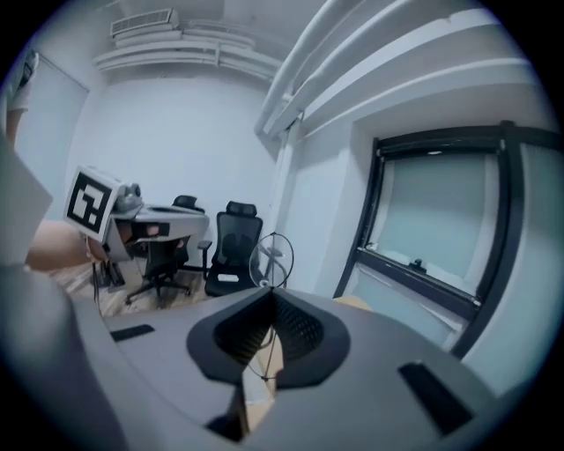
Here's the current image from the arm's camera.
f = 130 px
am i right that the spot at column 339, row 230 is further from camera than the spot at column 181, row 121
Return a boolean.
false
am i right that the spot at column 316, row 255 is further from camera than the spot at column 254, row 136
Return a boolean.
false
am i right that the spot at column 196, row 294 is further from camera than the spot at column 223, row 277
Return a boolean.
true
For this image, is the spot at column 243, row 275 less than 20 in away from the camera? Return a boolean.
false
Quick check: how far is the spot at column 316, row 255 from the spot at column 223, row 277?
Somewhere around 30.5 in.
